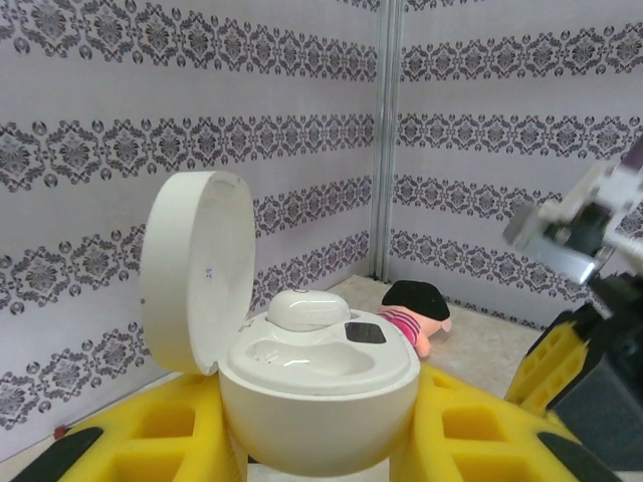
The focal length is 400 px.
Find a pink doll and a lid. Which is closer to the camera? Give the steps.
Pink doll: at (414, 305), depth ≈ 66.2 cm
Lid: at (197, 313), depth ≈ 6.8 cm
Depths: 6.8 < 66.2
Closer to the camera: lid
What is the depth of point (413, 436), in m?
0.064
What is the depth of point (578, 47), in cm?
64.4
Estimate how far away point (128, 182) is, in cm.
50.3
